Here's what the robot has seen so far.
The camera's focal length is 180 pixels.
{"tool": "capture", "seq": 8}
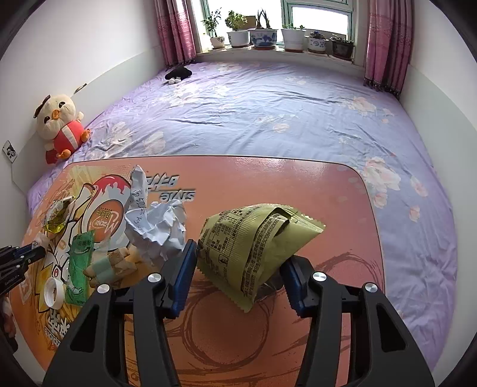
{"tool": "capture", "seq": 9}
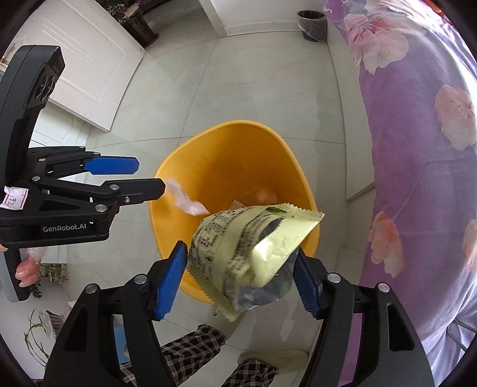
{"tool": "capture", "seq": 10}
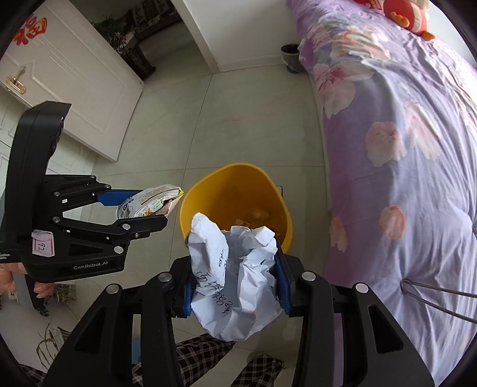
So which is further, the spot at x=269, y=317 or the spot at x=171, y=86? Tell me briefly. That's the spot at x=171, y=86.
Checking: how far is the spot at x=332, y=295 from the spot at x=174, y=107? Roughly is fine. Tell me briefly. Approximately 1.32 m.
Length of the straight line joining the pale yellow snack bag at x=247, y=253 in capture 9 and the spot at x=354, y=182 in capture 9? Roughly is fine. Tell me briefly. approx 0.48 m
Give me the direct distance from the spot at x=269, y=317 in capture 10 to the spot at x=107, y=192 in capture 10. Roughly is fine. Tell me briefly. I'd say 0.18 m.
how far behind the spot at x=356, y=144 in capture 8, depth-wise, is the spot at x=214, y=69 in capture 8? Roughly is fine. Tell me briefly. About 0.65 m.
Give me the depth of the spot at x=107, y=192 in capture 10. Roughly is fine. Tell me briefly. Approximately 0.15 m.
